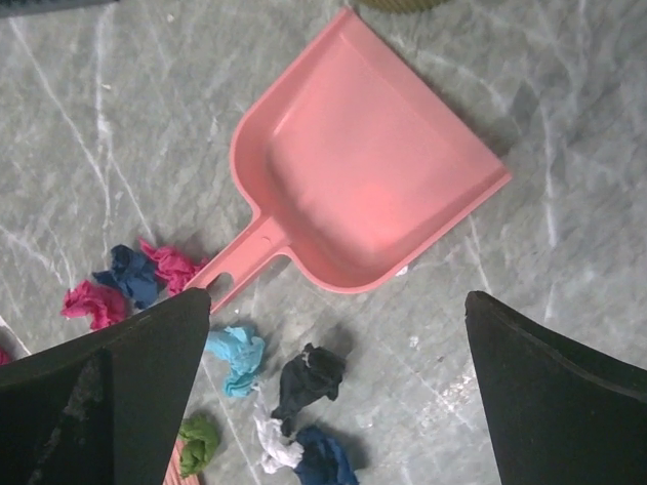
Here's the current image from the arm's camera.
Q: Sweeping your eyes across this photo in one direction, from which side, right or left, should you start so that the pink dustpan at (366, 169) is seen before the handle at (242, 259)?
A: Right.
Q: Going left to right through the image, is the handle at (242, 259) the first of the handle at (242, 259) and the pink dustpan at (366, 169) you would count?
A: Yes.
